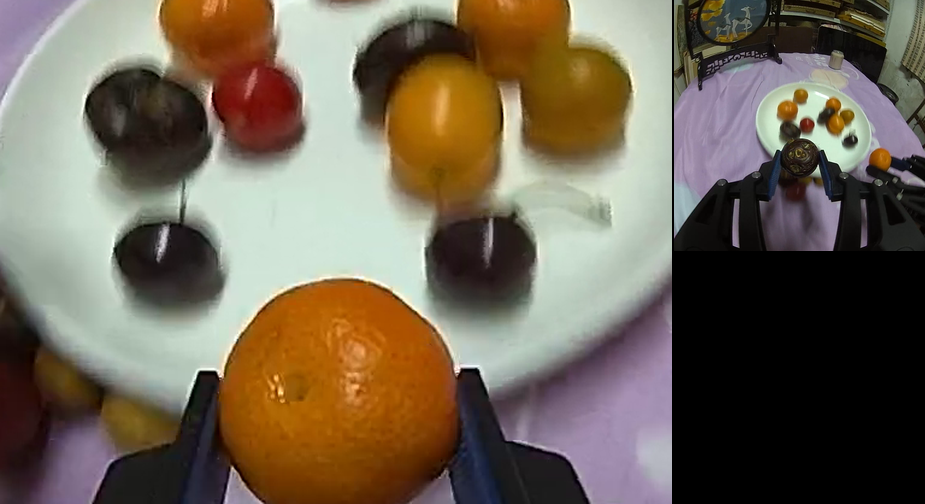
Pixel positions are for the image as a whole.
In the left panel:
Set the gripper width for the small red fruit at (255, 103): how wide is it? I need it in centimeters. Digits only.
2.8

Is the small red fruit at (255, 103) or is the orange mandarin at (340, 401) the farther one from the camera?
small red fruit

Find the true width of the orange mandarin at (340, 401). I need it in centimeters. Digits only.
3.7

